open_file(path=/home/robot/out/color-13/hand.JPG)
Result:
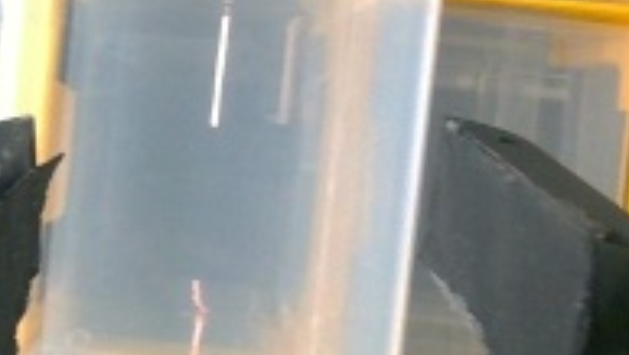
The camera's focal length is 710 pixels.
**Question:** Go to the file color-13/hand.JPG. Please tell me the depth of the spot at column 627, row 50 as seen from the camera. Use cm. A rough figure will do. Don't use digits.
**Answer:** twenty-four centimetres

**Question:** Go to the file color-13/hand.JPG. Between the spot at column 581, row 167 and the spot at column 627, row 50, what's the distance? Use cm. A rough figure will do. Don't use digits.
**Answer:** four centimetres

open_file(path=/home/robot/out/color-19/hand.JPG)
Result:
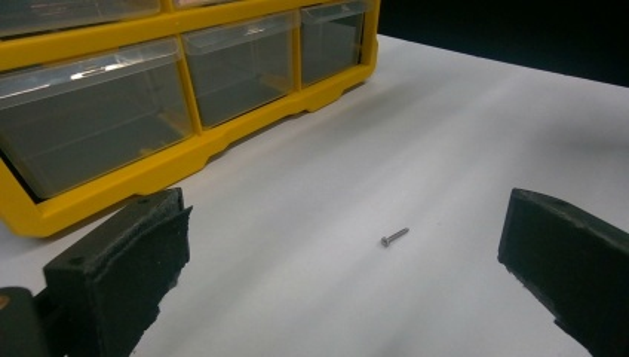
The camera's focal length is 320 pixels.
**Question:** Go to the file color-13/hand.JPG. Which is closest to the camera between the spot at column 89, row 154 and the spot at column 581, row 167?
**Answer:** the spot at column 89, row 154

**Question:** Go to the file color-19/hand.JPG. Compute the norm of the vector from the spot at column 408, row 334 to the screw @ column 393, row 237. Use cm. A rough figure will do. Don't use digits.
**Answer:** seven centimetres

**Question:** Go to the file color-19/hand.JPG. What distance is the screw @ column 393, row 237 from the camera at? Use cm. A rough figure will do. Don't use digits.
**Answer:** twenty-two centimetres

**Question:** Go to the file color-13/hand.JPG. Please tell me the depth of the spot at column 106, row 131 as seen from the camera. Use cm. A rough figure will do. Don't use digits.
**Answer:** nineteen centimetres

